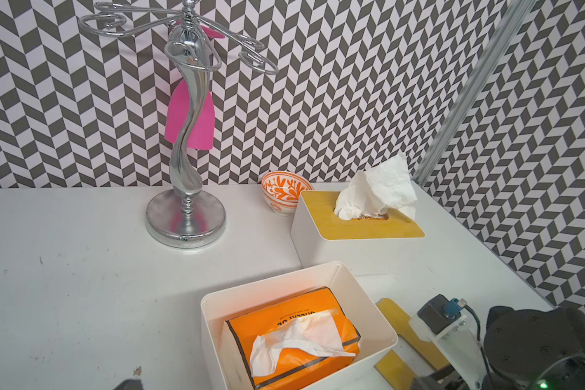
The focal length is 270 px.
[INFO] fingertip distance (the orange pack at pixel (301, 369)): 9 in
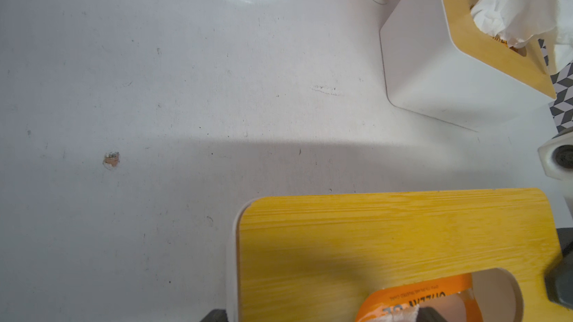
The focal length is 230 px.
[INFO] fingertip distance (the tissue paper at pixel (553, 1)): 13 in
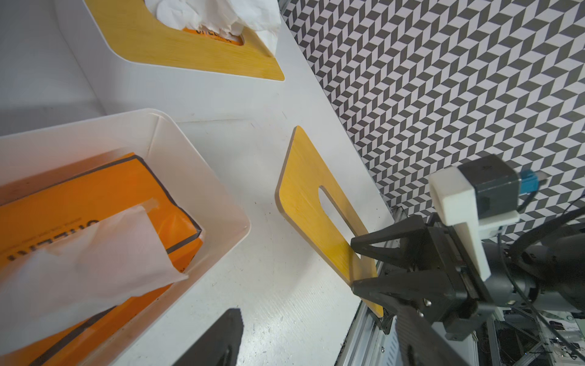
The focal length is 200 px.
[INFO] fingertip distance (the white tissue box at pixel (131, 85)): 10 in
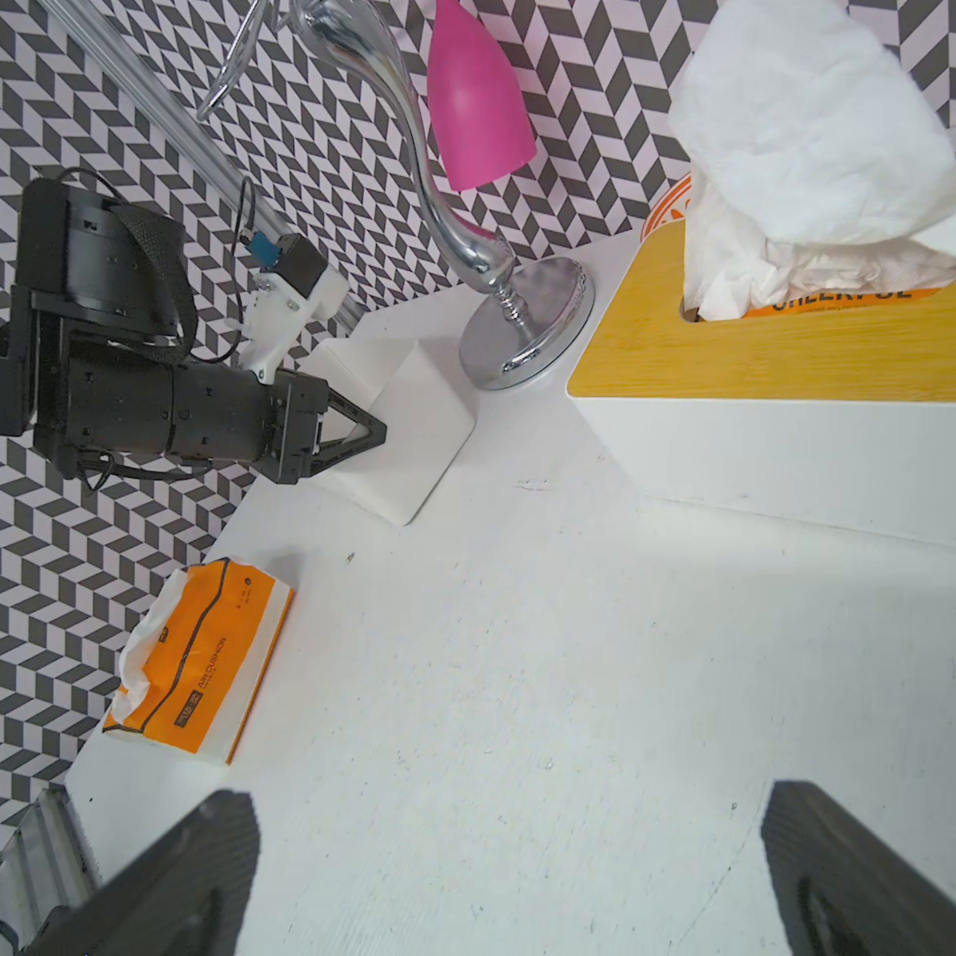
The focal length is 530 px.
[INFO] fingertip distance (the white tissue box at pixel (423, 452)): 15 in
